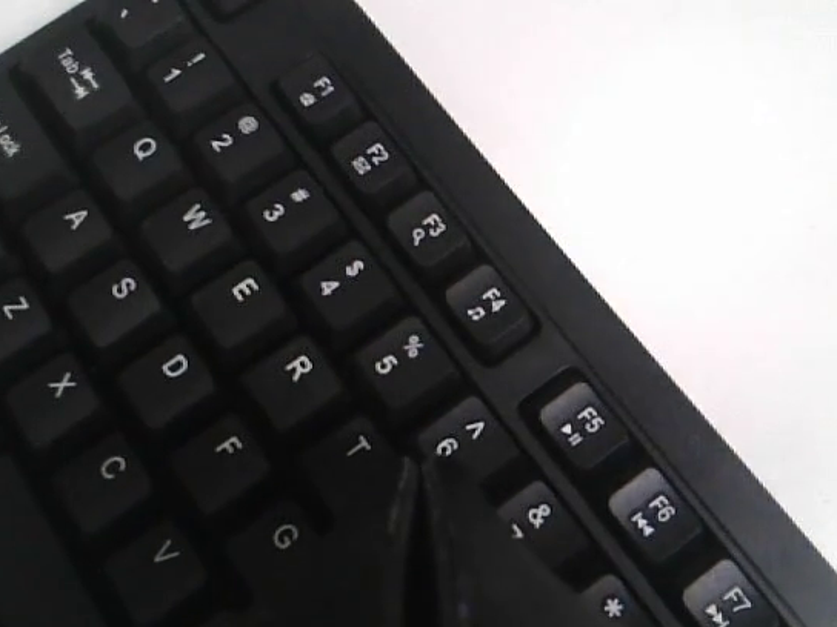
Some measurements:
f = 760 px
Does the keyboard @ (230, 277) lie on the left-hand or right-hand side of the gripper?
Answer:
left
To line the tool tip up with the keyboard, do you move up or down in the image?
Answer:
up
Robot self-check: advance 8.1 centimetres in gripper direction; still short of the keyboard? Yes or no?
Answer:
no
